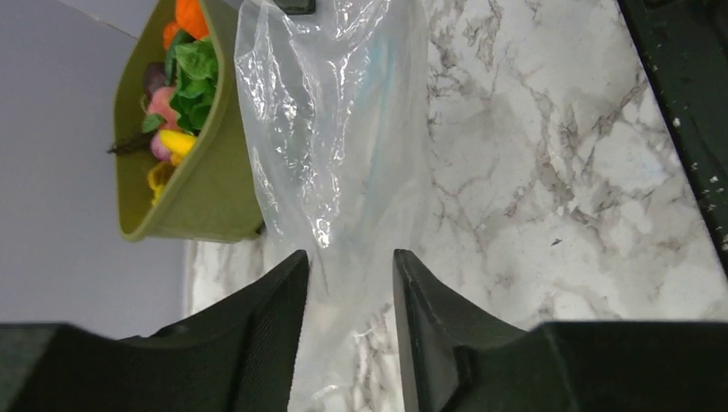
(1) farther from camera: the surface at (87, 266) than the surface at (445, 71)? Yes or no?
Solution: yes
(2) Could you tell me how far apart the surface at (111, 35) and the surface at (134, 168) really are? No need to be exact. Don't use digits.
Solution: thirty-six centimetres
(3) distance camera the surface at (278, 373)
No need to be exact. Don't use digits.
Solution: ten centimetres
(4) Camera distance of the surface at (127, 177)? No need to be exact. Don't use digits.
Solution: fifty-seven centimetres
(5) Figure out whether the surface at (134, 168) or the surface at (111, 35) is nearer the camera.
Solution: the surface at (134, 168)
